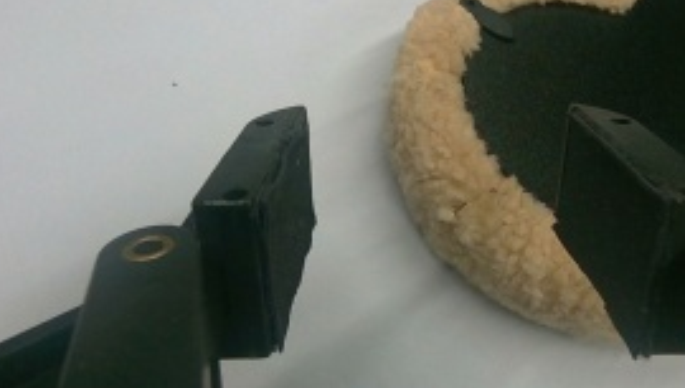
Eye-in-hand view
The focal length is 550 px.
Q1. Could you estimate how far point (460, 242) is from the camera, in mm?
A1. 142 mm.

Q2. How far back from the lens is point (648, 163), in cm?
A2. 7.9 cm.

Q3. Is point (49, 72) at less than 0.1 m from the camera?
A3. No.

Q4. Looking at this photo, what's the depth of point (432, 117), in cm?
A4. 15.0 cm.

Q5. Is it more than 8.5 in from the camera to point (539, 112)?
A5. No.

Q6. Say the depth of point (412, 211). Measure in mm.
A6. 159 mm.

